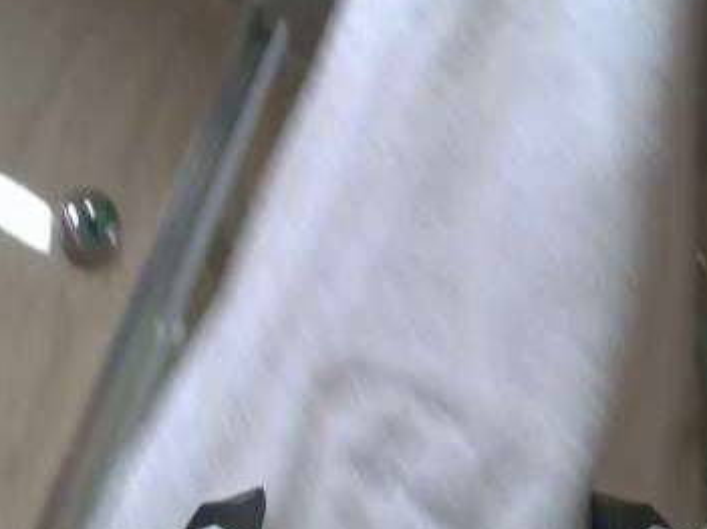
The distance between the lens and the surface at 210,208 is 0.68 meters.
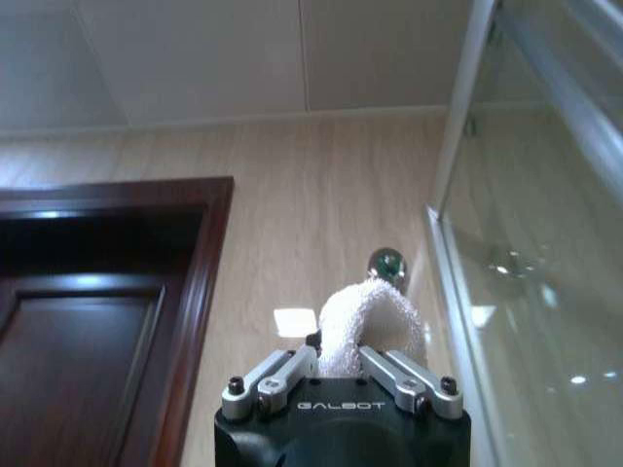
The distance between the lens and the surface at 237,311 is 0.54 meters.
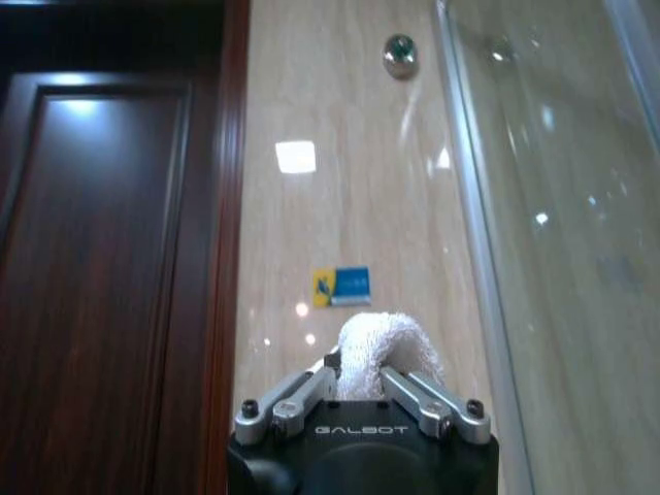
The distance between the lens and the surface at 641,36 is 0.38 meters.
